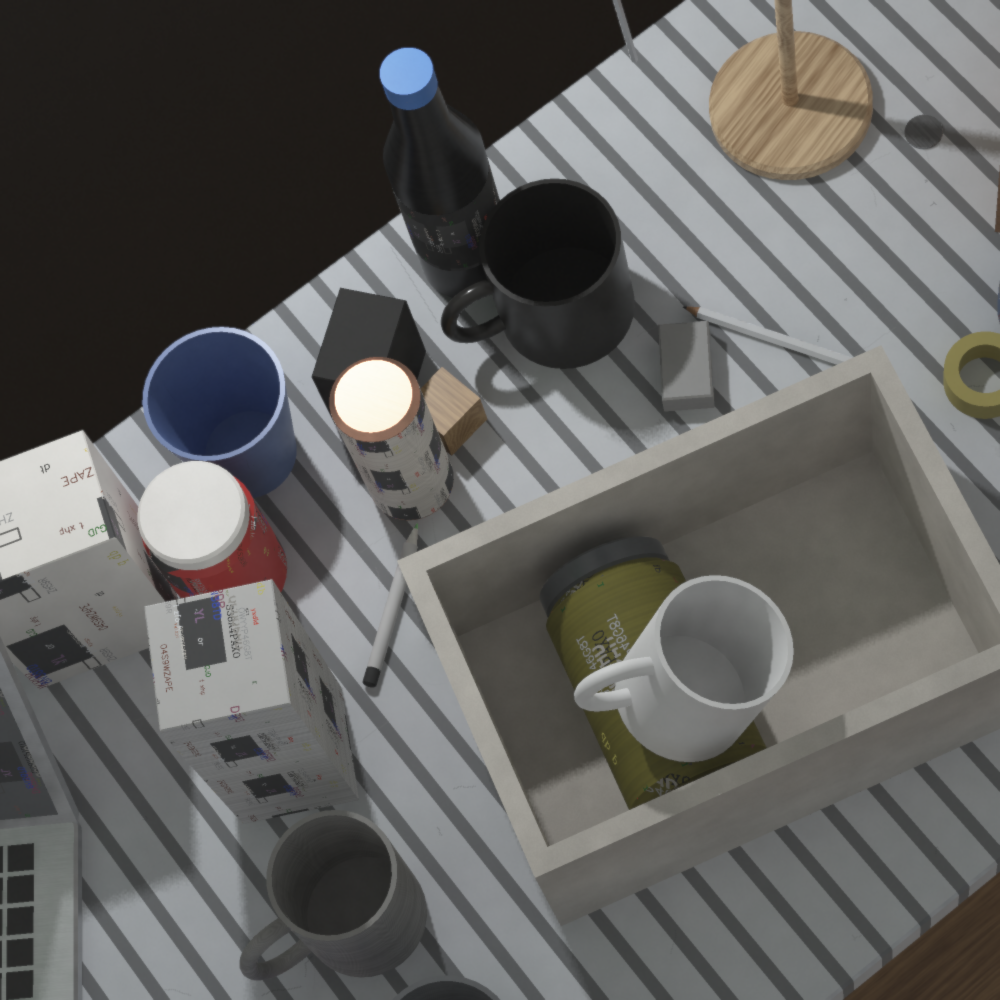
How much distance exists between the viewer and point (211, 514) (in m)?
1.533

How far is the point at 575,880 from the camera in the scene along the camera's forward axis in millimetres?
1455

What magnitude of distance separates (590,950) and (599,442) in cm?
31.5

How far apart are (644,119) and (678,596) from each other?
1.374 feet

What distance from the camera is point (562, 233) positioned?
166.6cm

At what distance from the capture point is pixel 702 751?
4.740 feet

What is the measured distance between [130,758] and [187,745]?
0.185 meters

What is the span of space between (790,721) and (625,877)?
14.2cm

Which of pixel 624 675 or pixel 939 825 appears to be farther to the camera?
pixel 939 825

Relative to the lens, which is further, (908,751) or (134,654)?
(134,654)

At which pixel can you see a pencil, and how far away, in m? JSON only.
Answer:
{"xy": [768, 335], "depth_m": 1.639}

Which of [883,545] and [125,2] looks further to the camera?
[125,2]

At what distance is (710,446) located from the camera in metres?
1.499

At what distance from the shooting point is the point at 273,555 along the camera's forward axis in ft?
5.222

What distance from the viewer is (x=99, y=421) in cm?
235.7

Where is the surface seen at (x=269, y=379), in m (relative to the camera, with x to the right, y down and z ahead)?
(-0.141, -0.074, 1.621)

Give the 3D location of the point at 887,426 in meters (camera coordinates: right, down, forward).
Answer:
(0.222, -0.042, 1.520)

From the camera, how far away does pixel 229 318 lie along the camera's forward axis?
236.7 centimetres

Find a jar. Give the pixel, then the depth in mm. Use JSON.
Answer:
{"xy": [207, 531], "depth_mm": 1529}
